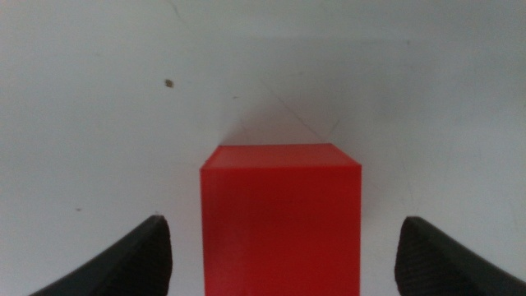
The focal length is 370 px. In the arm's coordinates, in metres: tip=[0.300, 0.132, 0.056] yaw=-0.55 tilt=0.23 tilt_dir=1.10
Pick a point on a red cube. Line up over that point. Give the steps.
Red cube: at (279, 217)
Spot straight below the gripper: (283, 245)
Gap right in the image ≈ -0.001 m
Gap up in the image ≈ 0.010 m
Image right, in the arm's axes = (cos(yaw), sin(yaw)) = (cos(-0.55), sin(-0.55)) = (0.853, -0.523)
Image up, in the arm's axes = (-sin(yaw), cos(yaw)) = (0.523, 0.853)
Move = gap right × image right + gap up × image up = -0.001 × (0.853, -0.523) + 0.010 × (0.523, 0.853) = (0.004, 0.009) m
Goal = tip + move = (0.300, 0.132) + (0.004, 0.009) = (0.304, 0.141) m
Length of the move = √(0.004² + 0.009²) = 0.010 m
Lined up before moving (within 0.02 m)? 0.010 < 0.02, so yes
